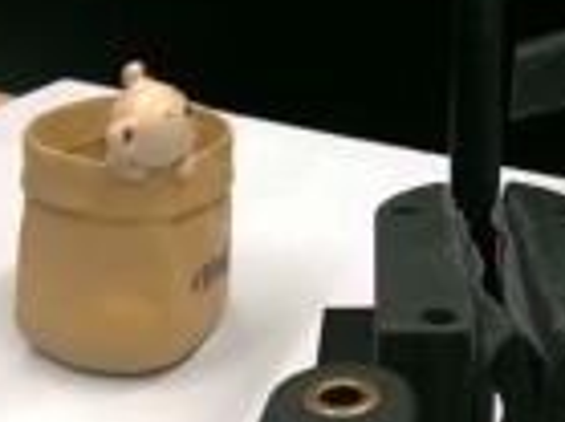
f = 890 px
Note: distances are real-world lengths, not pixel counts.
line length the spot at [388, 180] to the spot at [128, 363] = 23.8 cm.
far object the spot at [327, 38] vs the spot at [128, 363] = The spot at [327, 38].
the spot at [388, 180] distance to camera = 51.2 cm.
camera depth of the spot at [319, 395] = 7.4 cm.
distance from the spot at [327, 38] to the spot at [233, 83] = 13.7 cm.
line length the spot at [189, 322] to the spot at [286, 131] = 27.2 cm.
